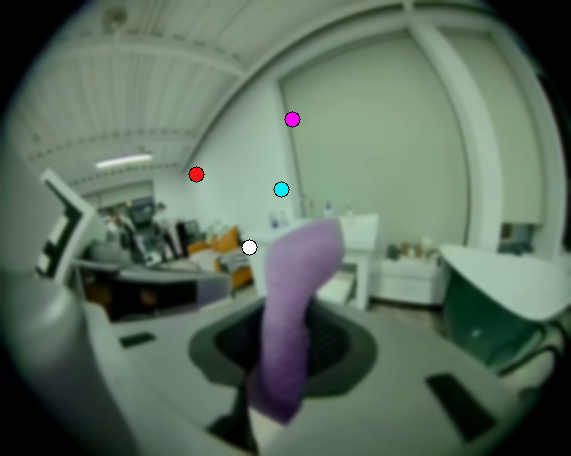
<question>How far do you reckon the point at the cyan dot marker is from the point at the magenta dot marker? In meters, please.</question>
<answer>0.79</answer>
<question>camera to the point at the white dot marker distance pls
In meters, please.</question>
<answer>1.12</answer>
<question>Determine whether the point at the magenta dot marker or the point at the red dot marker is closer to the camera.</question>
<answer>point at the magenta dot marker</answer>
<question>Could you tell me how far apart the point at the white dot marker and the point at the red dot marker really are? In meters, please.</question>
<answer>2.88</answer>
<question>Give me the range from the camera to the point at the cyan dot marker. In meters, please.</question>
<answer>1.33</answer>
